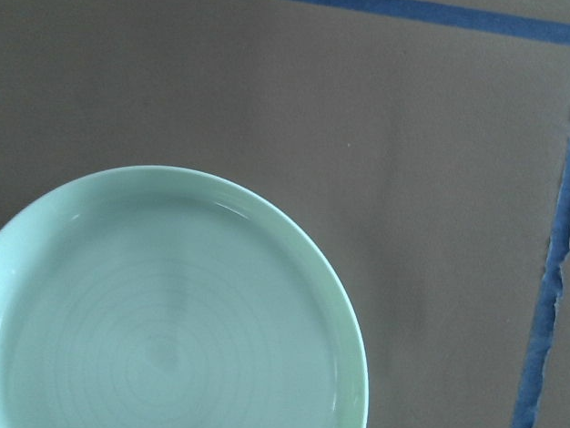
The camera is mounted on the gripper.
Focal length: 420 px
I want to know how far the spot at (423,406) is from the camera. around 191 mm
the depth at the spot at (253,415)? around 190 mm
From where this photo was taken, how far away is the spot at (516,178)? around 192 mm
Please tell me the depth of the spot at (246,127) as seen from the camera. around 204 mm
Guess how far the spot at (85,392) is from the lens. around 192 mm
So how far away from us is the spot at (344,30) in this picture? around 202 mm
